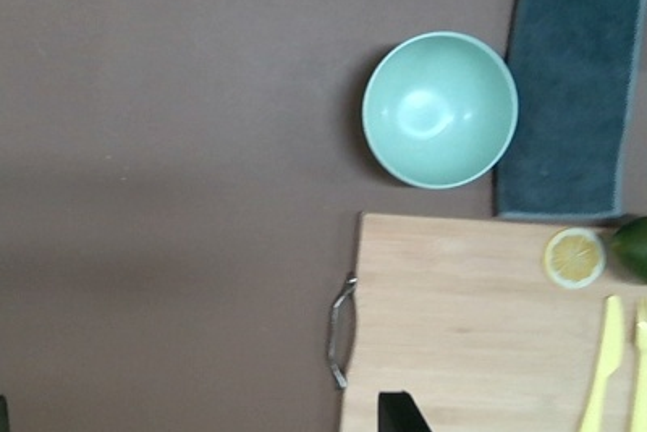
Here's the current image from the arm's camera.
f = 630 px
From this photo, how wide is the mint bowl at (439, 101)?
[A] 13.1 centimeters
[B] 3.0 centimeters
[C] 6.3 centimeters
A
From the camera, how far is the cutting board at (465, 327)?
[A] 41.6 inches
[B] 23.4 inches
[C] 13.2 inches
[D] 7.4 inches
B
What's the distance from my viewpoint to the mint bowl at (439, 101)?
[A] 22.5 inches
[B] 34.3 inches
A
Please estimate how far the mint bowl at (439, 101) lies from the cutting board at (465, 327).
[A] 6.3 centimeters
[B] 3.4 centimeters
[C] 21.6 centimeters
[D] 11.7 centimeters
C
